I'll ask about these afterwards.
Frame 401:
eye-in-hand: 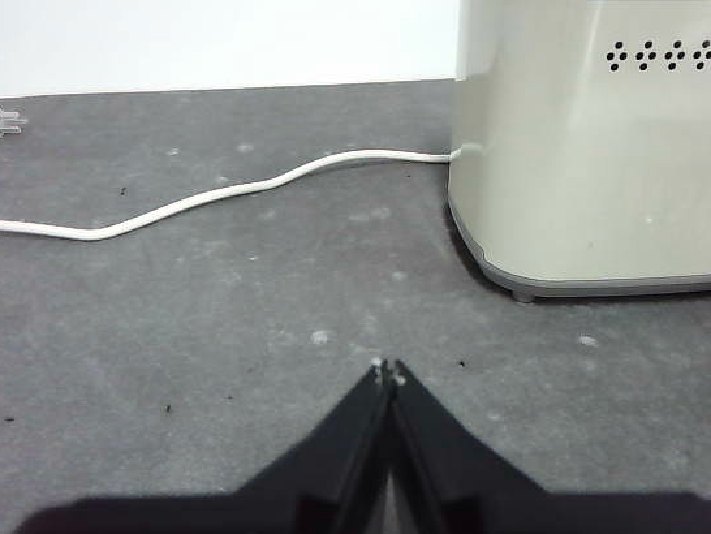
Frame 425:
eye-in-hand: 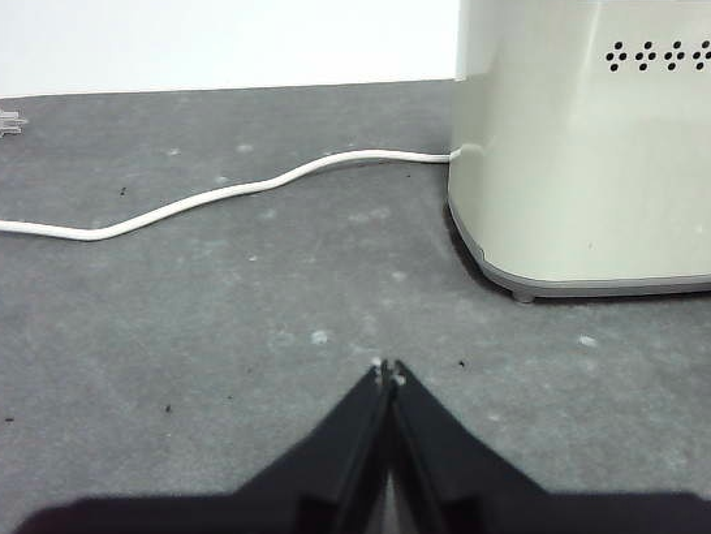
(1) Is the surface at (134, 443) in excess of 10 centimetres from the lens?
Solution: yes
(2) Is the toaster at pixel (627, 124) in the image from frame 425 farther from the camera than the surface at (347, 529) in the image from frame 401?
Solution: yes
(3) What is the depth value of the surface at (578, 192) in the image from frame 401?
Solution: roughly 29.4 centimetres
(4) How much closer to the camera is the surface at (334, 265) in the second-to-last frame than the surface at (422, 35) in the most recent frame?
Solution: 31.4 centimetres
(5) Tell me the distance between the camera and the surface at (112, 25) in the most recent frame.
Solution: roughly 65.8 centimetres
